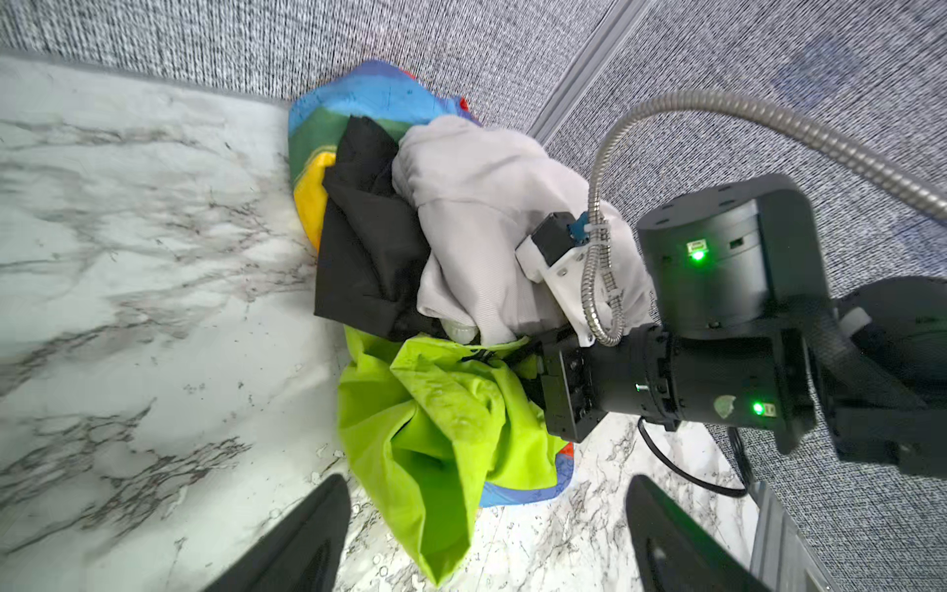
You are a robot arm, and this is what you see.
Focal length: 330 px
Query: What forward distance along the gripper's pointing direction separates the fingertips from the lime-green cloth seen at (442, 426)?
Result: 7.0 cm
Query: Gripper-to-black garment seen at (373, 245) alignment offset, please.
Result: Left by 8.4 cm, up by 1.2 cm
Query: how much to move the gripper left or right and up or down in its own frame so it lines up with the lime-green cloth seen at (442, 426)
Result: Left by 2.2 cm, down by 4.7 cm
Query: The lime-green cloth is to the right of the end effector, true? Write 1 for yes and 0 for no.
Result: 0
